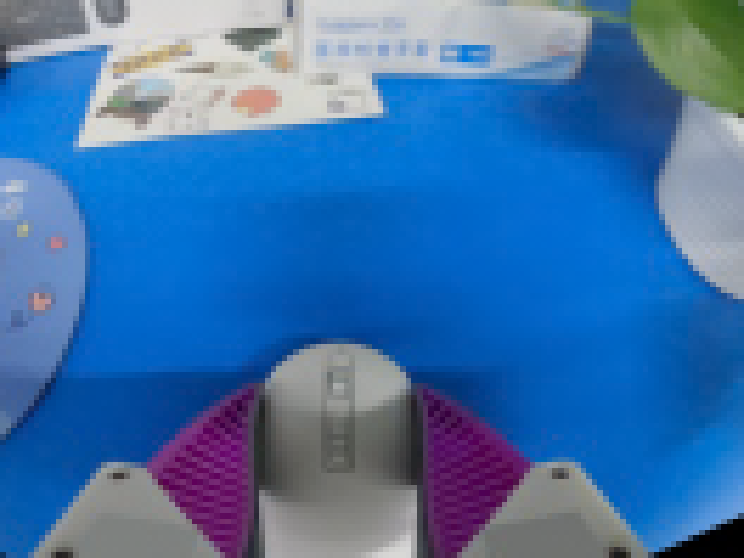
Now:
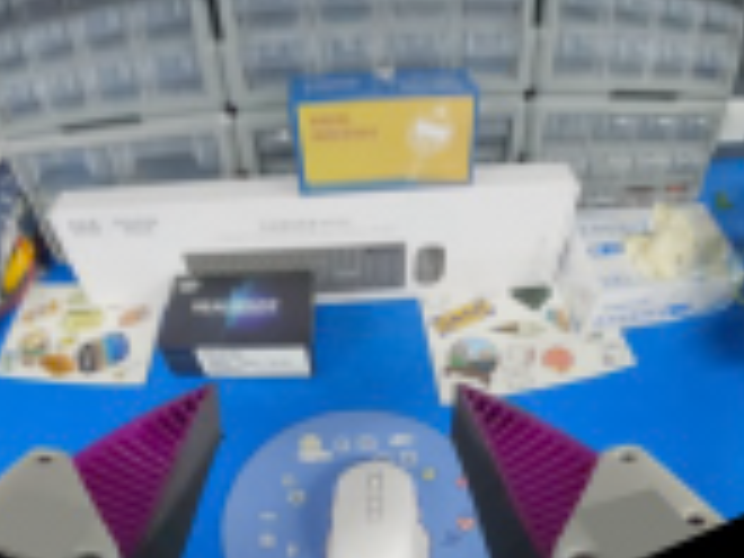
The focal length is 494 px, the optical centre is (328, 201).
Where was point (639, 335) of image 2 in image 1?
[402, 84]
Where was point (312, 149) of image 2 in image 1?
out of view
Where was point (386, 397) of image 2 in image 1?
[24, 144]
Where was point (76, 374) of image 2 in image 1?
out of view
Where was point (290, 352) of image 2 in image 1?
out of view
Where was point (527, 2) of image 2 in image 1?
out of view
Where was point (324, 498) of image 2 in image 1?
out of view
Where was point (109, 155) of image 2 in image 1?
out of view
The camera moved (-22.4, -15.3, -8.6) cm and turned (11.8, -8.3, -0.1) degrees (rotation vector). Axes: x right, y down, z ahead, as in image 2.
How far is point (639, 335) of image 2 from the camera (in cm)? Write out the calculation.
In image 1: (402, 84)
Lens distortion: too large to triangulate
Estimated depth ≈ 43.0 cm
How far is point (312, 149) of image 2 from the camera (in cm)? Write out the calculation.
In image 1: out of view, so can't triangulate
Estimated depth ≈ 40.5 cm
